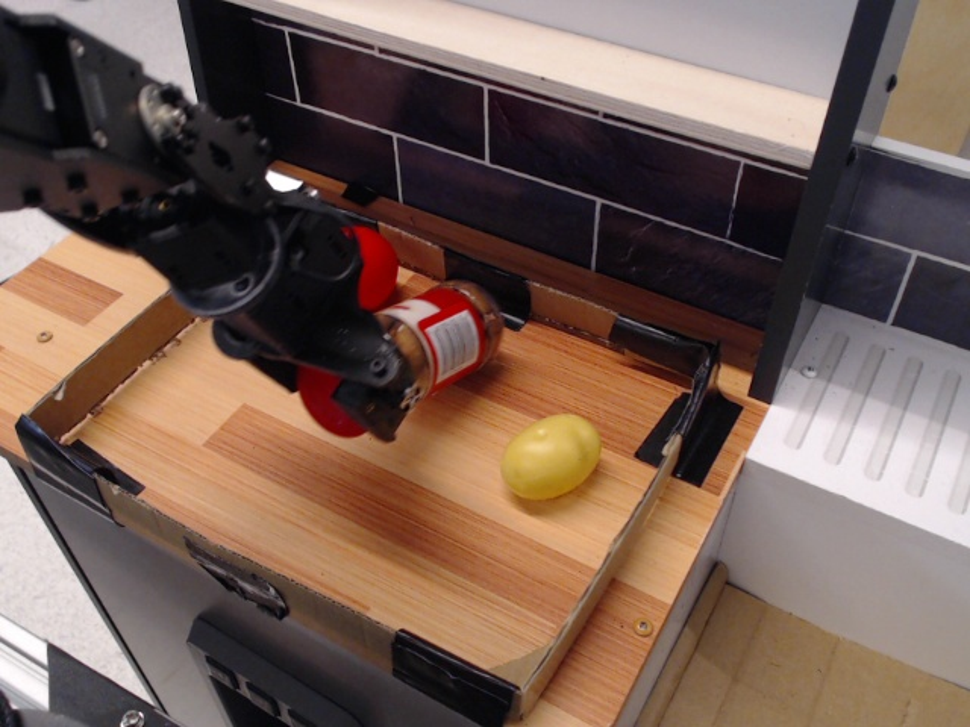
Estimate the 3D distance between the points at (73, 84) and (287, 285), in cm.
10.8
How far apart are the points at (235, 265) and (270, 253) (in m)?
0.01
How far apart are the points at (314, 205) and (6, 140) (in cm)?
11.9
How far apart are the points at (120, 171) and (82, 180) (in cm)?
0.9
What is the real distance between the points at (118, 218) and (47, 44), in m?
0.07
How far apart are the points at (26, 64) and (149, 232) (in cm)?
6.6
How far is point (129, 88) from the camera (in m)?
0.23
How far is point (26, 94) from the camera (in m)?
0.20
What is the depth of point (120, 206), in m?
0.27
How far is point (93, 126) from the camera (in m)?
0.21
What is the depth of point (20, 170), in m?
0.20
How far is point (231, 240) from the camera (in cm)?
27.3
